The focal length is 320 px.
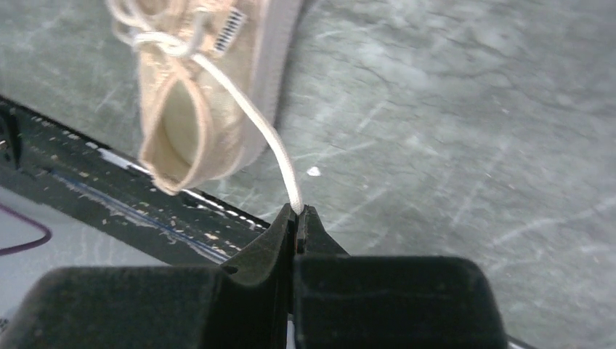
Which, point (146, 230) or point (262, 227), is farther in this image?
point (146, 230)

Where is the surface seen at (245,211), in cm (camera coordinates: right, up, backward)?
(-6.4, -3.6, -29.9)

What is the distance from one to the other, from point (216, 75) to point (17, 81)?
0.906 ft

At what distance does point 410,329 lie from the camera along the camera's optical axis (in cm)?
3.0

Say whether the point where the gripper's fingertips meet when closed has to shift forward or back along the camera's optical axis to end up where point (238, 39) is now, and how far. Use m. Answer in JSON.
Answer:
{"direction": "forward", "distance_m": 0.019}

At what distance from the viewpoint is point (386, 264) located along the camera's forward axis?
0.111ft

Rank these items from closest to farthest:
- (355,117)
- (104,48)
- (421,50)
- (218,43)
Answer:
1. (218,43)
2. (421,50)
3. (355,117)
4. (104,48)

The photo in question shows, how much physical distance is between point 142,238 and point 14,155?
16.3 cm

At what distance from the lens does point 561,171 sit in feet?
0.682

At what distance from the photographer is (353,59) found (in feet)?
0.689

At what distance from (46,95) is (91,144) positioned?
0.059 m

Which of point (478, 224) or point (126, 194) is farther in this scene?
point (126, 194)

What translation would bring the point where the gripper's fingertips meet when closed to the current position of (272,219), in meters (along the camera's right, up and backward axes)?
(-0.033, -0.025, -0.147)

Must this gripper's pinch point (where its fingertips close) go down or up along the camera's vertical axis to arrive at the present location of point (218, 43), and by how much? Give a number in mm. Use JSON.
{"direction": "up", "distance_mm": 87}

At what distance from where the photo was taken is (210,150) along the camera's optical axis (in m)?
0.191

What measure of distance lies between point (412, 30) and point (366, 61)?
3.3cm

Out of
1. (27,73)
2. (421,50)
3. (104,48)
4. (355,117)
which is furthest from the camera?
(27,73)

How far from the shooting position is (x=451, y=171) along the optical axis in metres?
0.228

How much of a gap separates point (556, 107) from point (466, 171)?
65mm

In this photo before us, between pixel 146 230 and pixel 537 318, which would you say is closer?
pixel 537 318

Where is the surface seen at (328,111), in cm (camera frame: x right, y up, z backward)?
(1.1, 4.5, -23.2)

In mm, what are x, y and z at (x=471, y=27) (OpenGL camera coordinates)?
(93, 85, -184)

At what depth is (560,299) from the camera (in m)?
0.253

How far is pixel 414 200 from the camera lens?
0.247 m

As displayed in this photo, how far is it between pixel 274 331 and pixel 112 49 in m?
0.283

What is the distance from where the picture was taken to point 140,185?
0.321 m

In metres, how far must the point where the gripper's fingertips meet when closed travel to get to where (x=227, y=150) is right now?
0.080
